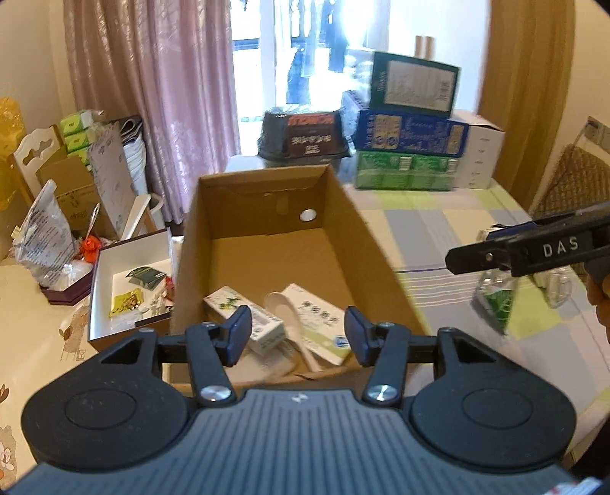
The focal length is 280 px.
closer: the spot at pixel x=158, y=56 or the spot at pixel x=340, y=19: spot at pixel x=158, y=56
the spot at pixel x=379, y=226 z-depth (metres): 0.536
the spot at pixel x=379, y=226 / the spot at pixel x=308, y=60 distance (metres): 1.780
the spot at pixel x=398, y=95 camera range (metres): 0.496
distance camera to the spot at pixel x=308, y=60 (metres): 1.759
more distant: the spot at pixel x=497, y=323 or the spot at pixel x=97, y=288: spot at pixel x=97, y=288
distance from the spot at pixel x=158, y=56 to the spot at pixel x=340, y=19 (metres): 1.345
